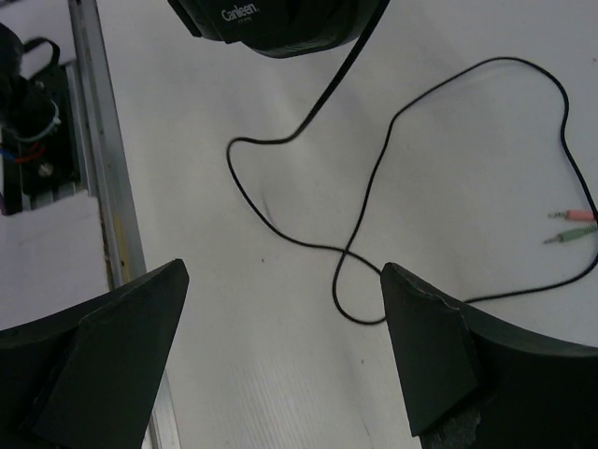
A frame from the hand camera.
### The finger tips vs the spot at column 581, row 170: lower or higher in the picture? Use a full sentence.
In the picture, the finger tips appear lower than the spot at column 581, row 170.

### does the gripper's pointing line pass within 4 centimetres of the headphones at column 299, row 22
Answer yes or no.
no

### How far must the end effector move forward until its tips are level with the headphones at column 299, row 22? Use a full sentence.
Counting only the direction the gripper points, the headphones at column 299, row 22 is ahead of the jaw tips by 9.0 centimetres.

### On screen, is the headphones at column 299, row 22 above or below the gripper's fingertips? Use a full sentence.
In the photo, the headphones at column 299, row 22 is above the gripper's fingertips.

